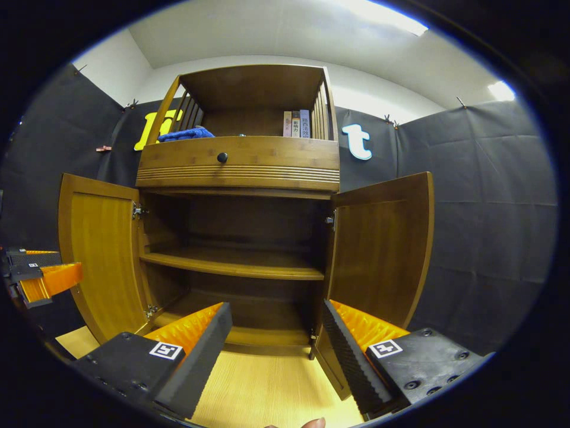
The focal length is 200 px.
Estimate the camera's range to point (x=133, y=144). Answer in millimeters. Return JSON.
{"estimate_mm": 779}
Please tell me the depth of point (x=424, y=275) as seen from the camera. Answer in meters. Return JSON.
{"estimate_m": 0.173}
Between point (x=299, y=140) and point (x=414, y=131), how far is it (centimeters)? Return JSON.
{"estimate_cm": 113.9}
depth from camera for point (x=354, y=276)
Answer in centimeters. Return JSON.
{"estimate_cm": 33.9}
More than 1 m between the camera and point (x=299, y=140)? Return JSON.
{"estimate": false}
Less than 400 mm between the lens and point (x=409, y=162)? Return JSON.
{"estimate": false}
